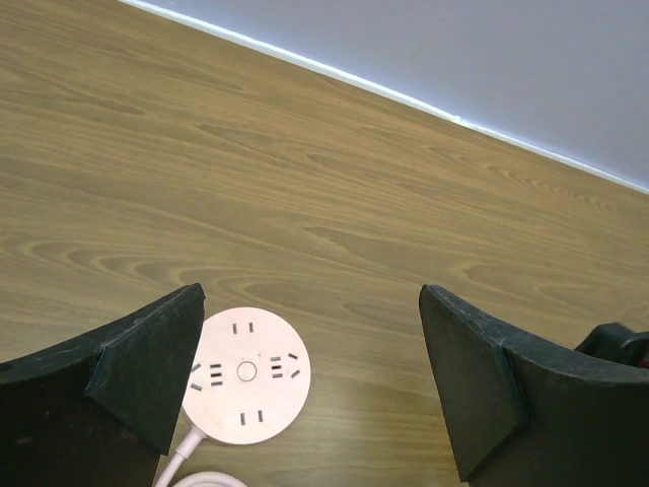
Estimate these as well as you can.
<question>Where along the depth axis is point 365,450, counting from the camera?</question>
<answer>32.7 centimetres.</answer>
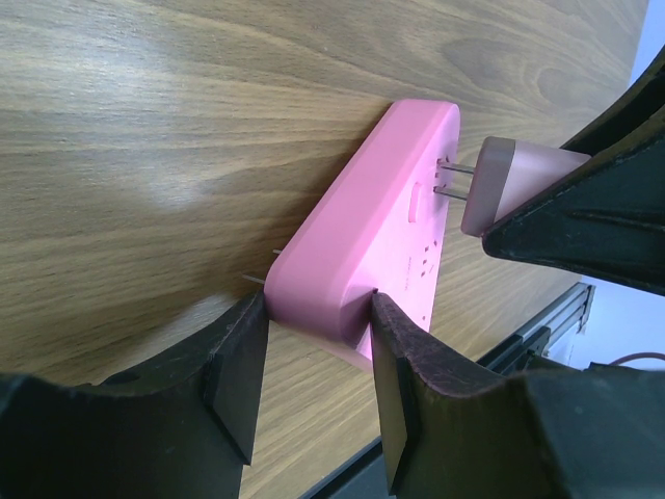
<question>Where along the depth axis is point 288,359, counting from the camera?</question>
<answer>19.7 centimetres.</answer>
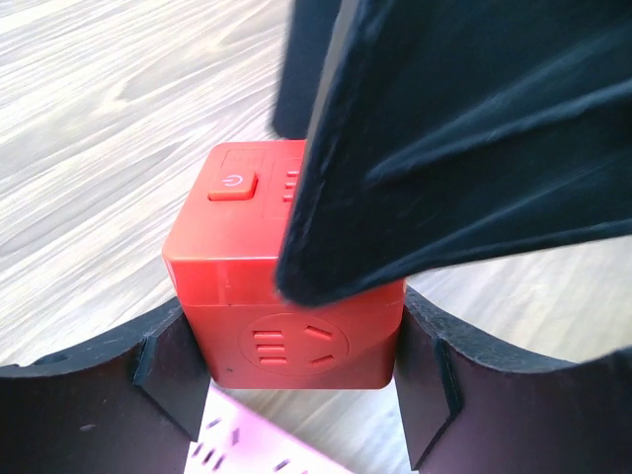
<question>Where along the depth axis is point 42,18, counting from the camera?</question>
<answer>35.3 centimetres.</answer>
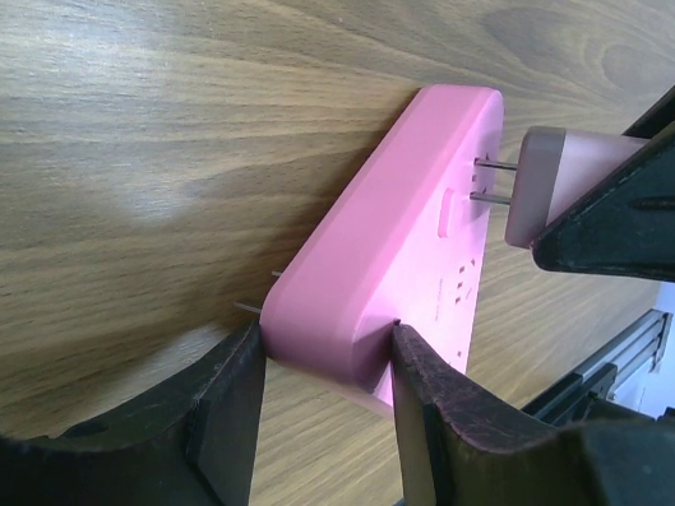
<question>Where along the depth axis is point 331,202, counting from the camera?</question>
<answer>18.7 centimetres.</answer>
